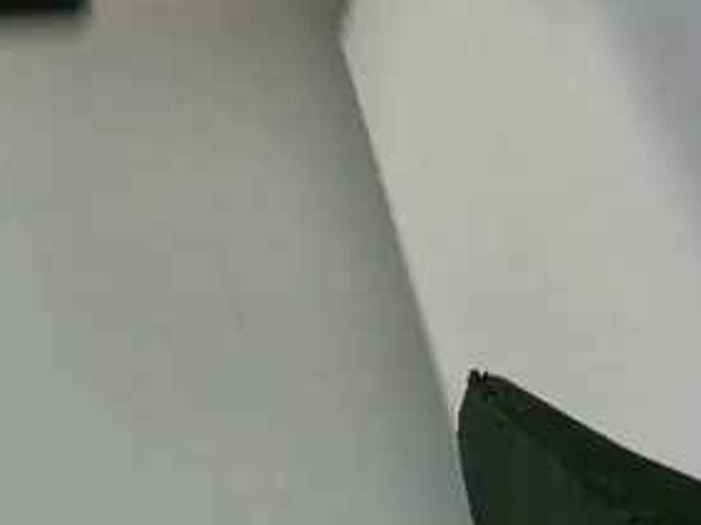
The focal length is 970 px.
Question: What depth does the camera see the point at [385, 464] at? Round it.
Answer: Estimated at 84 centimeters.

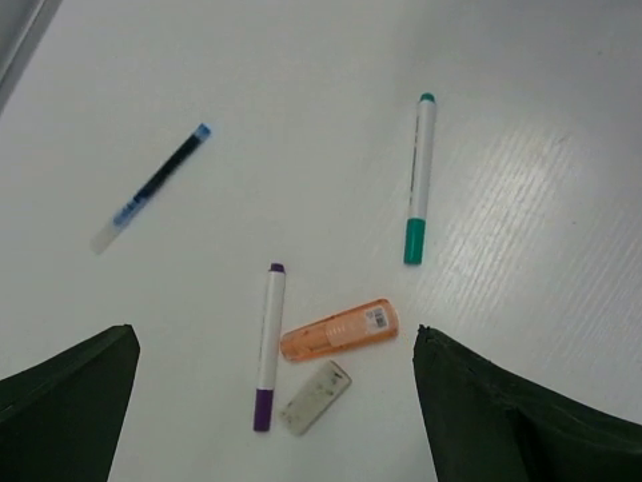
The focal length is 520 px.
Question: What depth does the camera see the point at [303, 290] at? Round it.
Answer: Estimated at 38 centimeters.

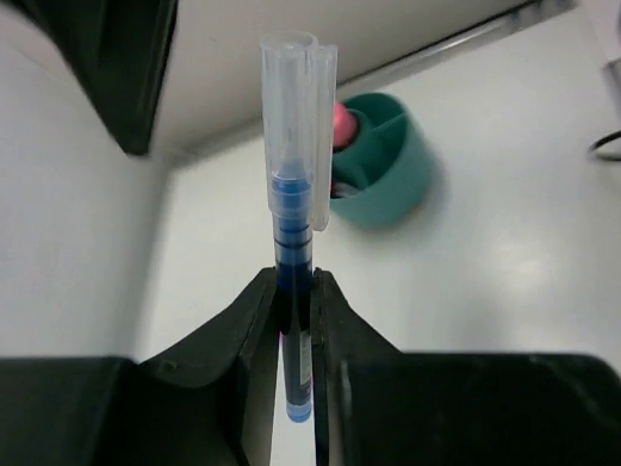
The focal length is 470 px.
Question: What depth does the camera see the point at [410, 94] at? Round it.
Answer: Estimated at 64 centimeters.

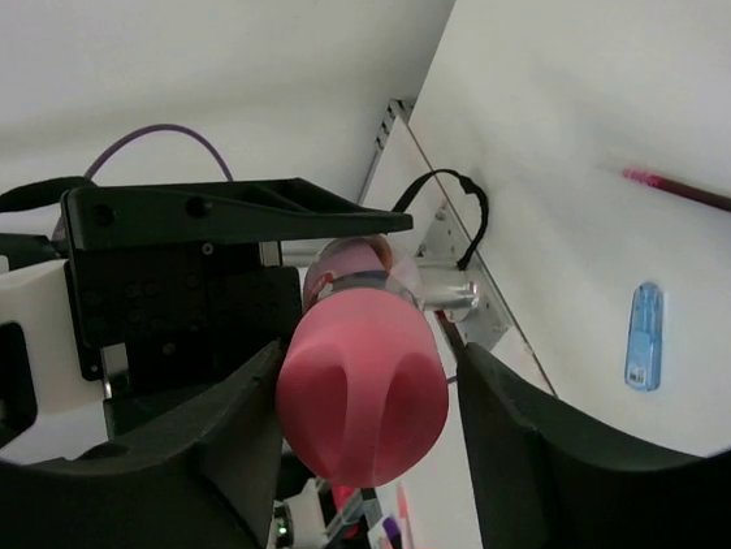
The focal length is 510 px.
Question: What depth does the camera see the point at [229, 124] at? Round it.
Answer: Estimated at 79 centimeters.

